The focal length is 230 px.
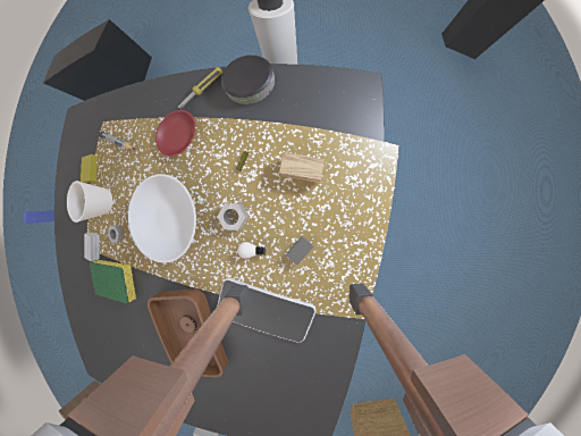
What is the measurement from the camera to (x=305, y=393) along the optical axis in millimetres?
362

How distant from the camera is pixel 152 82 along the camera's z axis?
0.345m

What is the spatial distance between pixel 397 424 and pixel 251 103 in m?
1.826

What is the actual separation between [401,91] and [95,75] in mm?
1953

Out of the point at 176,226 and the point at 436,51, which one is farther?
the point at 436,51

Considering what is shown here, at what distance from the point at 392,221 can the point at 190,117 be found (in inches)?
42.67

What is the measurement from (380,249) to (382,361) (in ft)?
4.250

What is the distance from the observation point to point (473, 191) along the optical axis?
1.079 m

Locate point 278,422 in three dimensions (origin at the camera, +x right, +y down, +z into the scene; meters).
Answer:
(-0.028, 0.475, 0.372)

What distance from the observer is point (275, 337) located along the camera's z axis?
35.7 centimetres

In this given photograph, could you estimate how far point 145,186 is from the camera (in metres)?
0.324

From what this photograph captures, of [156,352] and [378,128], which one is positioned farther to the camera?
[156,352]

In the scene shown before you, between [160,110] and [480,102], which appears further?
[480,102]

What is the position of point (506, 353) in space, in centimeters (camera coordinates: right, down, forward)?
(198.0, 124.2, 110.8)

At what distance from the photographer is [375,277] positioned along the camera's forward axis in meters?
0.340

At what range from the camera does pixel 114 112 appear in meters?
0.354

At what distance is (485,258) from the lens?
109.4 centimetres
